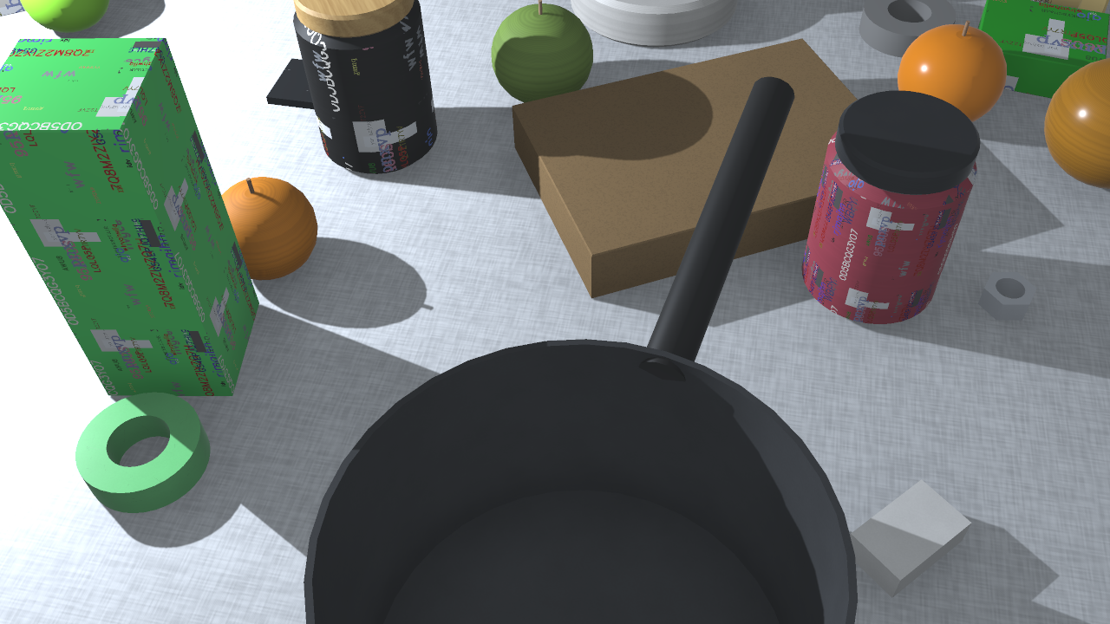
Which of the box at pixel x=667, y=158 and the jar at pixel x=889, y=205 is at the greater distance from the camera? For the box at pixel x=667, y=158 versus the jar at pixel x=889, y=205, the deeper object is the box.
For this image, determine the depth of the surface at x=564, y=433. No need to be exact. The photo places the surface at x=564, y=433 at a depth of 492 mm.
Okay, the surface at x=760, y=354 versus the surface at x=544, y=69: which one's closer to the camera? Comparing the surface at x=760, y=354 with the surface at x=544, y=69, the nearer to the camera is the surface at x=760, y=354.
